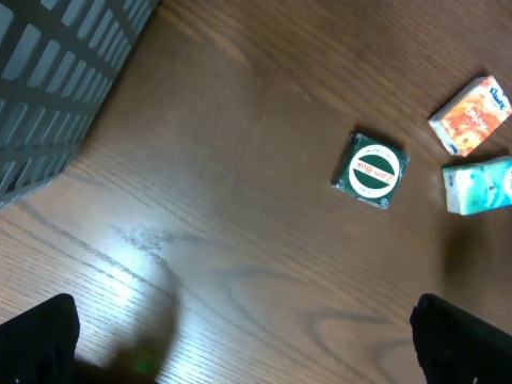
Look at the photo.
[INFO] remaining stroke from fingertips to the green packet at pixel (482, 185): 10 inches
[INFO] L/R of the round label at pixel (373, 165) w.r.t. gripper: right
[INFO] side offset from the fingertips to the green packet at pixel (482, 185): right by 10 inches
